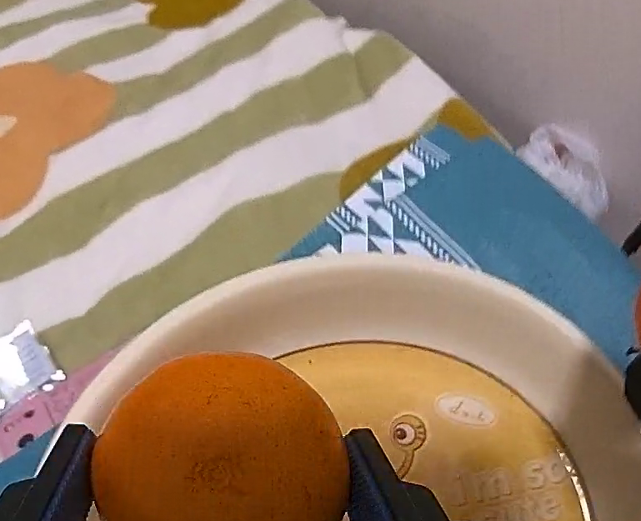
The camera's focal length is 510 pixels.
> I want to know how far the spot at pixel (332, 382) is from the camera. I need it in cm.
16.8 cm
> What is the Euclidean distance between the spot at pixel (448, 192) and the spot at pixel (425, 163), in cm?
2.7 cm
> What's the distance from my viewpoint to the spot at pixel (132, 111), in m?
0.541 m
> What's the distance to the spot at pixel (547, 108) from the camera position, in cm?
69.7 cm
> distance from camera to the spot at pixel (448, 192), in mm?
230 mm
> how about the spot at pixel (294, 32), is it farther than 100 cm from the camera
No
